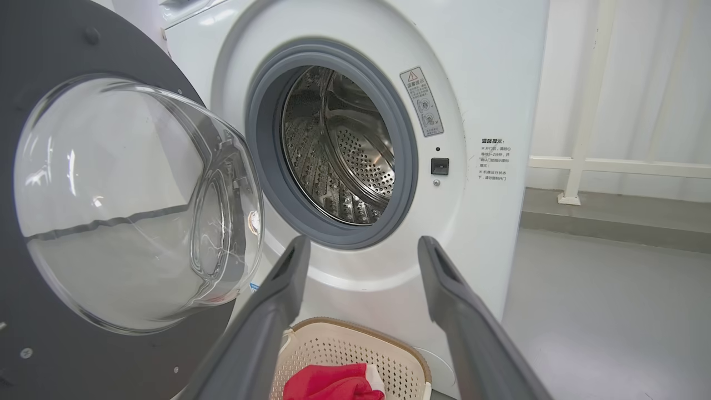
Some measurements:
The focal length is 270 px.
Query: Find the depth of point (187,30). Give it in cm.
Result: 47.9 cm
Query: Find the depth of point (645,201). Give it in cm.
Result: 101.2 cm
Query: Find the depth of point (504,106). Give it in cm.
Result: 27.8 cm
